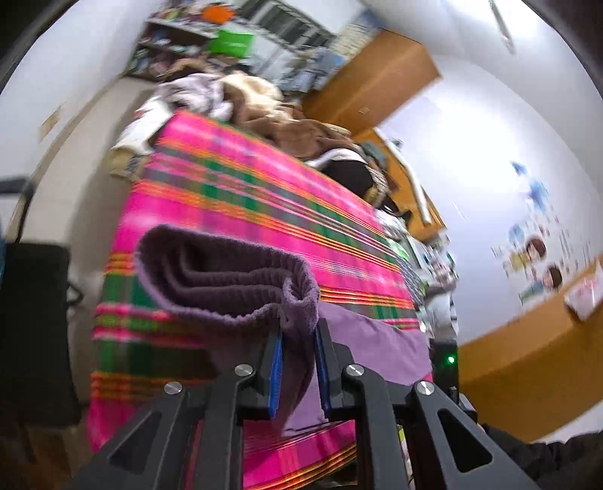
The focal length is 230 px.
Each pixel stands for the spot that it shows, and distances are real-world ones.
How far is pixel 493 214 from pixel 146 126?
2333 mm

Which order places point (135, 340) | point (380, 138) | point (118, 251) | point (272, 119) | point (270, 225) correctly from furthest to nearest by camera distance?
point (380, 138), point (272, 119), point (270, 225), point (118, 251), point (135, 340)

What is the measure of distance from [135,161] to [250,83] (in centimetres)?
113.3

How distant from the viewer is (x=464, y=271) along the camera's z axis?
1563 millimetres

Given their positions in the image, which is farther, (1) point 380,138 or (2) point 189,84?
(1) point 380,138

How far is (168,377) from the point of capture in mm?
192

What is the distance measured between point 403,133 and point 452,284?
171.8cm

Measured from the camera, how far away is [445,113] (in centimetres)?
170.8

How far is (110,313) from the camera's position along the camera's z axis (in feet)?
0.589

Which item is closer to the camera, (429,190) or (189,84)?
(189,84)

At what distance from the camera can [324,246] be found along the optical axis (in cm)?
50.1

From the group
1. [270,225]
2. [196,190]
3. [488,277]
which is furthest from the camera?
[488,277]

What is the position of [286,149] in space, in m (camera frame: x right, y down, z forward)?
(-0.068, -0.612, 1.129)

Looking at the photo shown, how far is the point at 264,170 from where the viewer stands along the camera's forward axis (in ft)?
1.648

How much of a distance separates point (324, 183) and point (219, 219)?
43.7cm

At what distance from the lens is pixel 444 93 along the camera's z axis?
1.686 metres

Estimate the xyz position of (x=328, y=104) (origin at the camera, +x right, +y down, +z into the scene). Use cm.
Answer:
(33.8, -187.5, 222.6)

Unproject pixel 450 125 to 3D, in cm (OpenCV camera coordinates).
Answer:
(156.4, -142.4, 167.6)

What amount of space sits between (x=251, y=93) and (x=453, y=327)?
85.48 inches

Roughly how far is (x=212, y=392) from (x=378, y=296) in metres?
0.538

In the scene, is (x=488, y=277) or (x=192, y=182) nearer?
(x=192, y=182)

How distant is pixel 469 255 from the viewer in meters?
1.538

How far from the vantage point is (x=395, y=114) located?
2.185 meters
